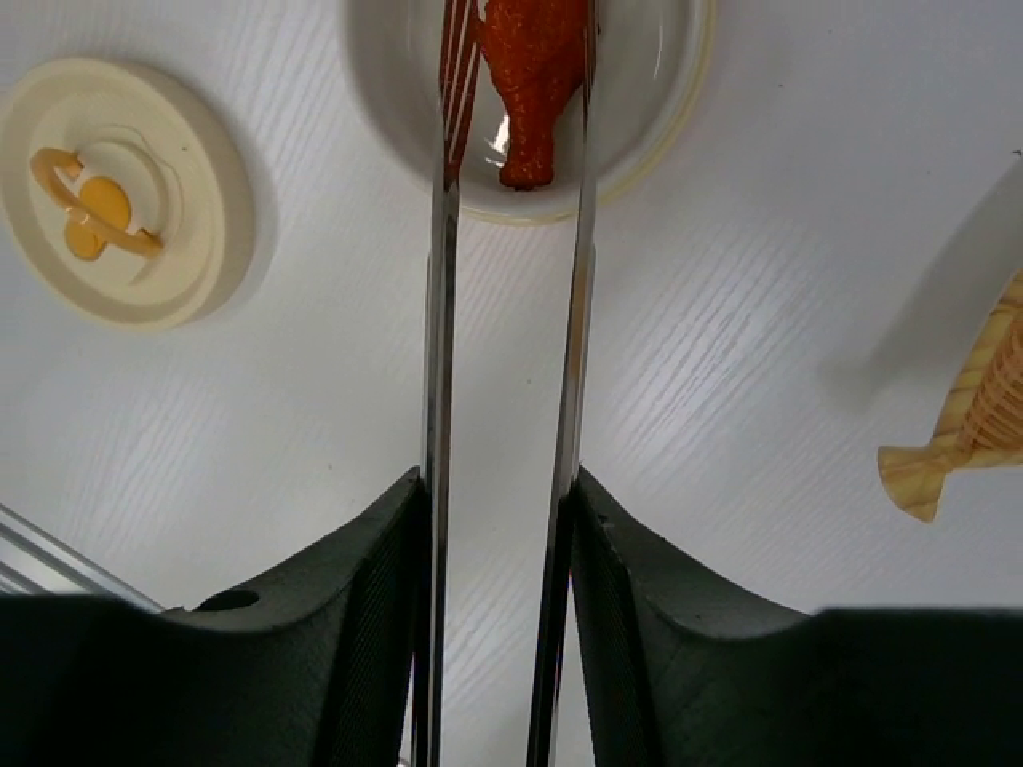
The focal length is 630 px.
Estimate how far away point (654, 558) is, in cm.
9.1
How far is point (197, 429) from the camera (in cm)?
32.1
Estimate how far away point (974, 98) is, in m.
0.210
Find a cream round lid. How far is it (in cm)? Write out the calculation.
Pixel: (125, 198)
Edges: (127, 63), (127, 326)
Apparent size = 326 - 63 = 263 px
True size ~ 11.2 cm
Depth = focal length * true size / apparent size = 630 * 11.2 / 263 = 26.8 cm
